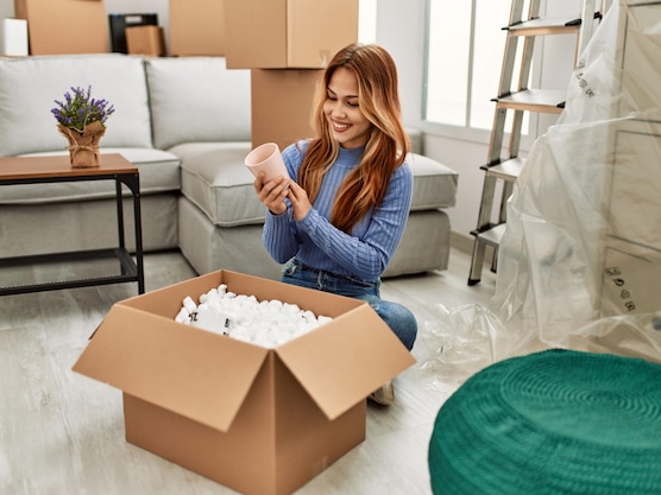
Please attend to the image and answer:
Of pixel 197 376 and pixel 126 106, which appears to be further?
pixel 126 106

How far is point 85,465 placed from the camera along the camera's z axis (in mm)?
1552

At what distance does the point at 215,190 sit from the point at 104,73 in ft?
4.00

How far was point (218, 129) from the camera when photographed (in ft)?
11.8

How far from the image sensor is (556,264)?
1929 mm

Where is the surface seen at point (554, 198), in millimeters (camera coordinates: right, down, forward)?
(603, -131, 1925)

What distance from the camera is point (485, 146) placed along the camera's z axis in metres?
3.20

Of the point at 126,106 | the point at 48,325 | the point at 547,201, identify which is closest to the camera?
the point at 547,201

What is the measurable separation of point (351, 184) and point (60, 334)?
114 centimetres

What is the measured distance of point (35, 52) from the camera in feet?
13.6

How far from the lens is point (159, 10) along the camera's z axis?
4.79 m

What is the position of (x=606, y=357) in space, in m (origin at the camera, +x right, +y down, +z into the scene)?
(0.51, 0.20, 1.32)

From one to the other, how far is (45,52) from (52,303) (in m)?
2.12

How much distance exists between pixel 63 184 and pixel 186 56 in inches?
62.4

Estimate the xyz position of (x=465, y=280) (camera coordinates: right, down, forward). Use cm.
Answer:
(55, 14, 293)

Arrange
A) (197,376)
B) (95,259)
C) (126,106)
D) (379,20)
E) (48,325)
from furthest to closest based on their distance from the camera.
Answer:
1. (379,20)
2. (126,106)
3. (95,259)
4. (48,325)
5. (197,376)

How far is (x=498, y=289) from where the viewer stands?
2.07 meters

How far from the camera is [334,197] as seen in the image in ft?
6.11

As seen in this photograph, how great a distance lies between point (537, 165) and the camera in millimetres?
1957

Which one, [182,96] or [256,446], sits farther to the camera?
[182,96]

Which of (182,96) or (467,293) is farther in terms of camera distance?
(182,96)

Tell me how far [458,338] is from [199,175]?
48.6 inches

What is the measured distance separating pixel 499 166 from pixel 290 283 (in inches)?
45.9
